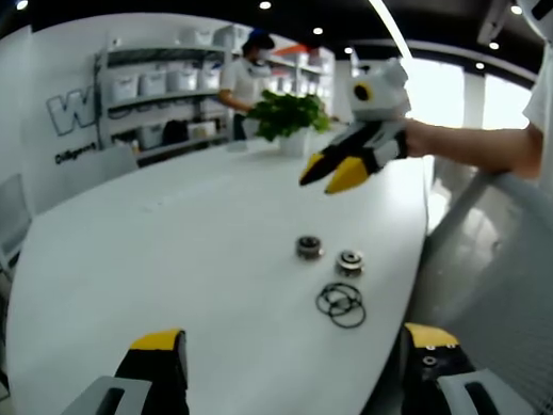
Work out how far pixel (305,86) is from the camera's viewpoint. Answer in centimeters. 378.3 centimeters
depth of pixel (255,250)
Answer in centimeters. 35.5 centimeters
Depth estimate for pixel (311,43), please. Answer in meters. 3.823 meters
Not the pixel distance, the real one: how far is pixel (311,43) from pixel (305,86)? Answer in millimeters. 1232 millimeters
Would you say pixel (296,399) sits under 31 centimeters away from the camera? yes
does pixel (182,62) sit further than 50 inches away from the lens yes
